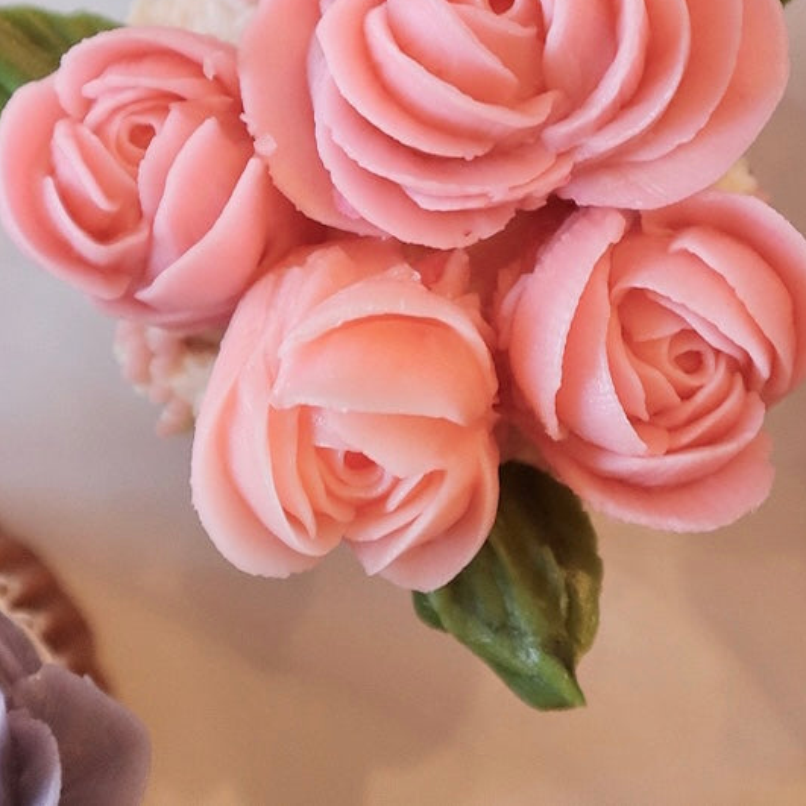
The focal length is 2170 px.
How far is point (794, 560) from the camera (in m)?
0.272
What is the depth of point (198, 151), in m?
0.196
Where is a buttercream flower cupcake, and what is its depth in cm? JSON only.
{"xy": [437, 190], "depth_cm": 19.2}
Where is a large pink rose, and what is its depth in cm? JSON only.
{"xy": [497, 9], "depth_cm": 19.5}
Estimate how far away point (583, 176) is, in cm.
20.0
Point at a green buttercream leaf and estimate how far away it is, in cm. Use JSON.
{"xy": [527, 591], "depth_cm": 20.7}
